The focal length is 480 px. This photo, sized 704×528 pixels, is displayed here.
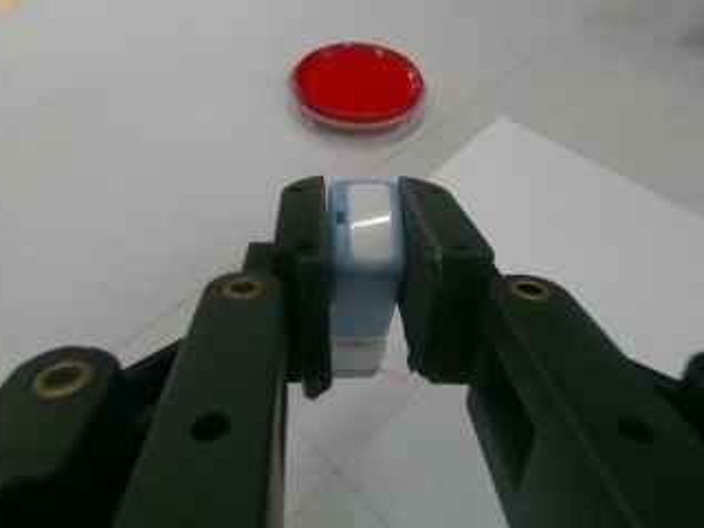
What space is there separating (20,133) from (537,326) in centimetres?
28.5

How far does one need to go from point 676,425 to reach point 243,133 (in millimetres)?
246

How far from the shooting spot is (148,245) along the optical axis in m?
0.213

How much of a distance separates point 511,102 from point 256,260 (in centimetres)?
25.4

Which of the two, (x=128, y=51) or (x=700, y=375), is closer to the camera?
(x=700, y=375)

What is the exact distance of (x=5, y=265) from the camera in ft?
0.658

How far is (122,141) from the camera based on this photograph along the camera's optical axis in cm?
25.1

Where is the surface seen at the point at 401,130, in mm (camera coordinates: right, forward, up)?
(28, 272, 75)

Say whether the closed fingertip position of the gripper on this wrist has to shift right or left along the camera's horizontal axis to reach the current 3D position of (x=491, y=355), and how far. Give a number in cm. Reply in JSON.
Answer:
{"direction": "right", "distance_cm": 2.4}

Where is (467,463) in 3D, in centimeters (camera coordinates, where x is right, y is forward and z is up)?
(4.0, 16.9, -7.0)

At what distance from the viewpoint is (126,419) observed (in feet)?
0.212

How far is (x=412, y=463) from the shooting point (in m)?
0.167

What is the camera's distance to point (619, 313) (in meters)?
0.210

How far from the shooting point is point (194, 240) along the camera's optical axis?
0.710 ft

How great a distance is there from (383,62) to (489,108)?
70mm

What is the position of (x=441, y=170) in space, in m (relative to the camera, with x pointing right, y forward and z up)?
(0.047, 0.256, 0.050)

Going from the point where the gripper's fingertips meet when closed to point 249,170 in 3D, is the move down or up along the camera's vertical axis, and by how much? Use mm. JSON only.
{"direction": "up", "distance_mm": 44}

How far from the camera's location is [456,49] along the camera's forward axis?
329mm

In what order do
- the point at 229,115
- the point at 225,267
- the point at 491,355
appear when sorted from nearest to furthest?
the point at 491,355 → the point at 225,267 → the point at 229,115

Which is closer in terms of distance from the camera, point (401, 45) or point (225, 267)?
point (225, 267)

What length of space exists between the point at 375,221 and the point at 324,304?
27mm

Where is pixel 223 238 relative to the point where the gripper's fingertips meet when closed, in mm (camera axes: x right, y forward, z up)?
(-59, 111, 7)

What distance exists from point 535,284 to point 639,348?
150 mm

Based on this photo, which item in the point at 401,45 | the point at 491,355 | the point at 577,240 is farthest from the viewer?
the point at 401,45

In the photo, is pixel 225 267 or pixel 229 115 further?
pixel 229 115

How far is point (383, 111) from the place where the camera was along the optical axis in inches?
10.23

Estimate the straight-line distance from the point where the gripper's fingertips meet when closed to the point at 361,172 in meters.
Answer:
0.149
